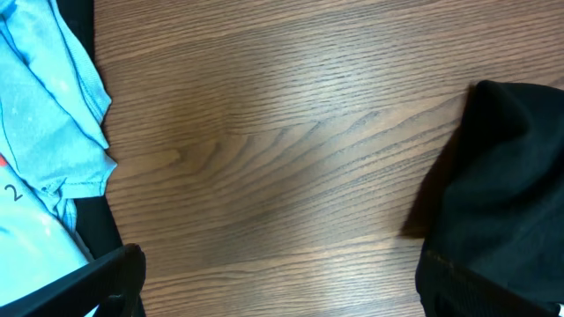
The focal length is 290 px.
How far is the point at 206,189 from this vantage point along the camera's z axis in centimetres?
27.0

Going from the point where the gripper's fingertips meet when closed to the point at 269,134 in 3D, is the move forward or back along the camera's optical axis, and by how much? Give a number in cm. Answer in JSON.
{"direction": "forward", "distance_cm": 16.7}

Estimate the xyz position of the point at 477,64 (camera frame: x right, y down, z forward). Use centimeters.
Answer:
(17.3, -8.5, 25.3)

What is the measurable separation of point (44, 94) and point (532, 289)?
0.458m

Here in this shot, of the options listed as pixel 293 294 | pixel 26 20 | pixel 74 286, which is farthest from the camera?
pixel 293 294

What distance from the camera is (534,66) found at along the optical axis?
25.4 centimetres

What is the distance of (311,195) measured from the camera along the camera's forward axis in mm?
272

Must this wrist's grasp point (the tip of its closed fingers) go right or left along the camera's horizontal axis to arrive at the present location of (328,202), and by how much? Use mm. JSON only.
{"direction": "right", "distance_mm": 44}

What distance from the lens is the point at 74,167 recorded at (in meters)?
0.244

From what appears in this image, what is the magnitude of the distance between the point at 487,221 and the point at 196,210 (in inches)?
10.09

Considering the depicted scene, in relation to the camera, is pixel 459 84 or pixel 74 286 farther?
pixel 459 84

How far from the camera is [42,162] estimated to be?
237 mm

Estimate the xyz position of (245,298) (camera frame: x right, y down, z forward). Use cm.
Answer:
(-3.8, 14.2, 29.0)

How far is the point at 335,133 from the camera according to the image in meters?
0.262

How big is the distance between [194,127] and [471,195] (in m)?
0.248

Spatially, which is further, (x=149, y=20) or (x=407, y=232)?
(x=407, y=232)

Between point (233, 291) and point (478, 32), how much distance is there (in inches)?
13.12

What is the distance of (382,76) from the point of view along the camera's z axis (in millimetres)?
254

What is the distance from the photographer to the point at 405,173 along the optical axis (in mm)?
269

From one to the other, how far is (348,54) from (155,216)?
234 millimetres

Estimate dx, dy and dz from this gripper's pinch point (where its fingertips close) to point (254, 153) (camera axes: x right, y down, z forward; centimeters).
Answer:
(-2.6, -3.9, 17.0)

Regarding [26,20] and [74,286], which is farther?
[26,20]

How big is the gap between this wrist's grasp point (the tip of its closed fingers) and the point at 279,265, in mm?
202

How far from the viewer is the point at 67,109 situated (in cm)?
23.8

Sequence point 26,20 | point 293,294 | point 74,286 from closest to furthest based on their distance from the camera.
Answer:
point 74,286 → point 26,20 → point 293,294

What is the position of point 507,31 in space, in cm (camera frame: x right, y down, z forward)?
(19.7, -11.2, 24.9)

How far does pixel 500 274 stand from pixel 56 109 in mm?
404
